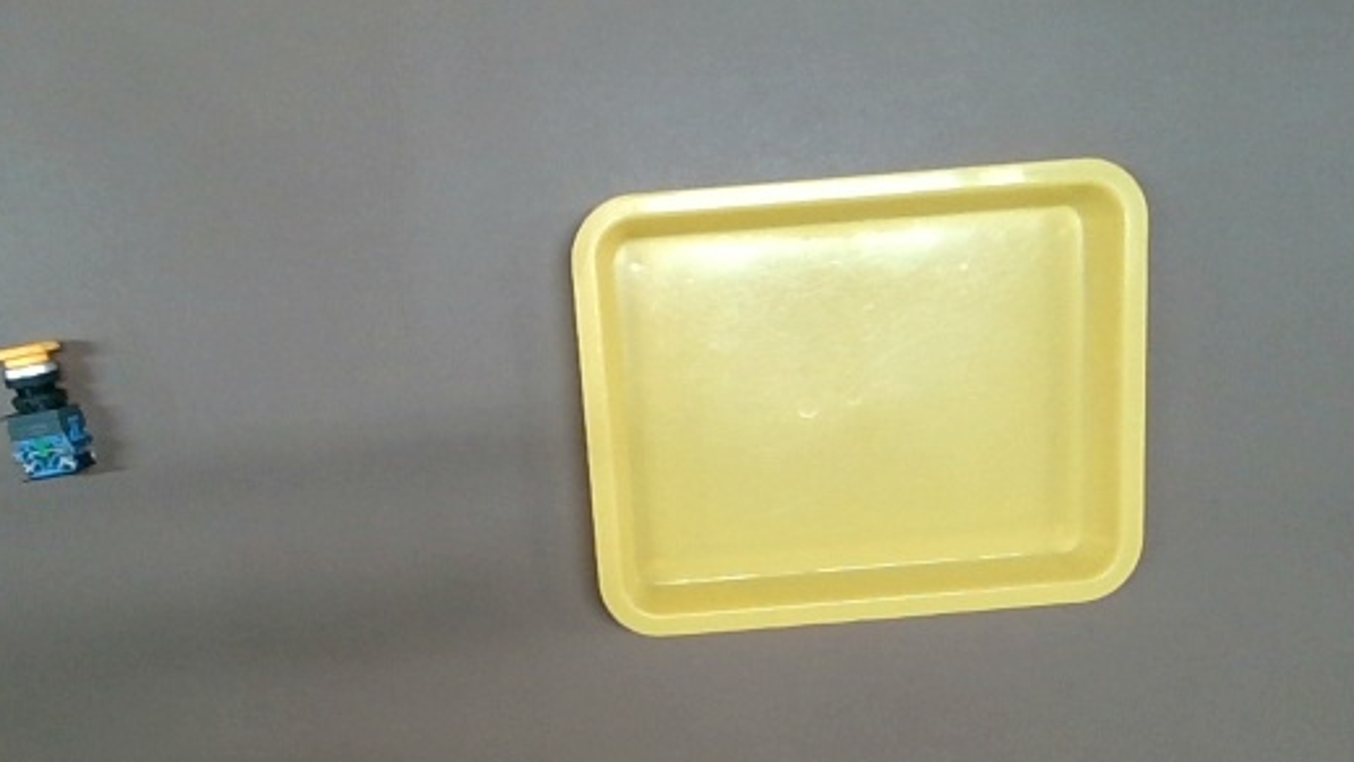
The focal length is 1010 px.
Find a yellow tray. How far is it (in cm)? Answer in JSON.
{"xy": [862, 390], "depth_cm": 61.6}
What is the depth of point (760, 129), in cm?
58.8
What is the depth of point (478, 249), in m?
0.60
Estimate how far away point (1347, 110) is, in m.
0.58
